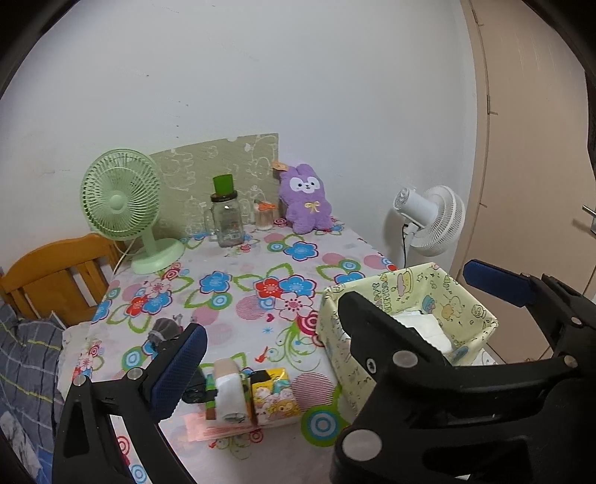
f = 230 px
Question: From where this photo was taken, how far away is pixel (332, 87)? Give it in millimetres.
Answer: ~584mm.

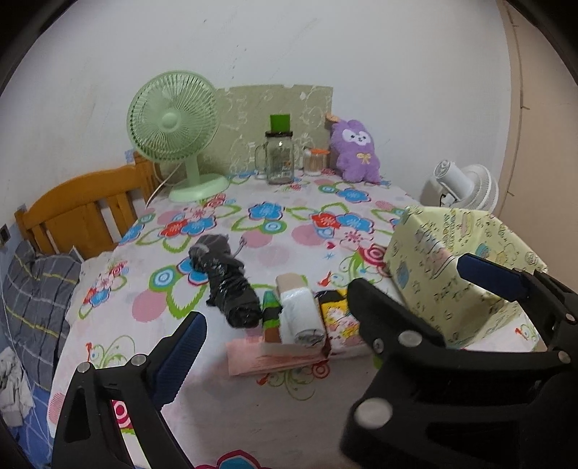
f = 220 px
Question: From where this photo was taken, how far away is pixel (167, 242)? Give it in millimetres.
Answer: ~358mm.

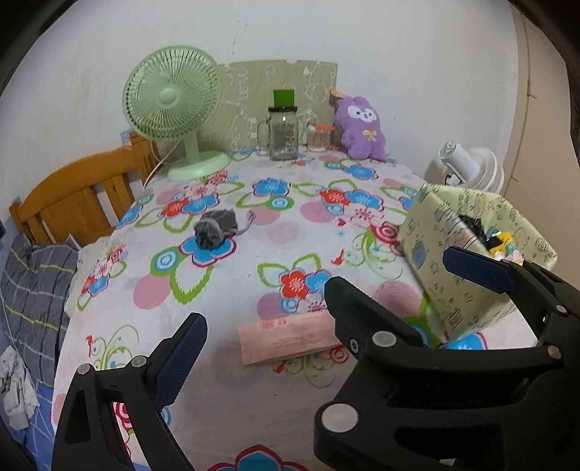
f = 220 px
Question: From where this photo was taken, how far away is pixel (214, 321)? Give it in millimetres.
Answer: ~207mm.

